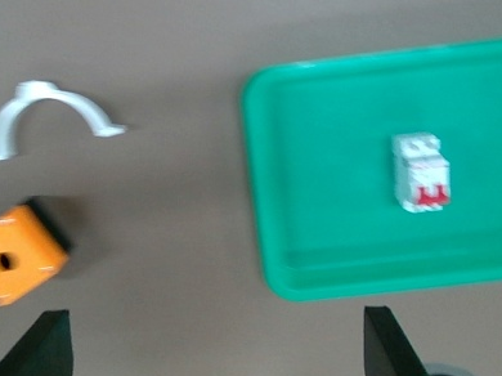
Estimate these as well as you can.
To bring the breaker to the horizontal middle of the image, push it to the left.
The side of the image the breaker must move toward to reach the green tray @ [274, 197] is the left.
